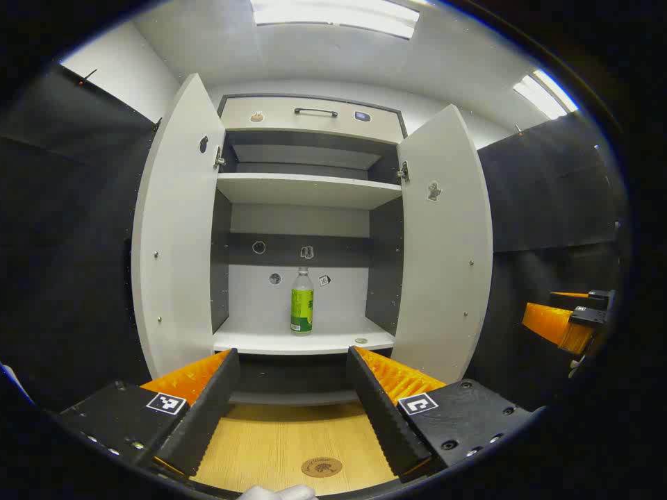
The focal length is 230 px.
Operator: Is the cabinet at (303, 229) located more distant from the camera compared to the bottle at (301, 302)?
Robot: yes
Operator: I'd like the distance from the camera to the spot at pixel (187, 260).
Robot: 31.6 cm
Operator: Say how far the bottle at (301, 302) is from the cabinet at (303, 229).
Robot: 28.0 cm
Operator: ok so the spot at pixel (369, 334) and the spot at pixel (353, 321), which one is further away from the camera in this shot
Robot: the spot at pixel (353, 321)
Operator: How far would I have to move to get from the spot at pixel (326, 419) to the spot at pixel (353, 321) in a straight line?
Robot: 39.3 cm
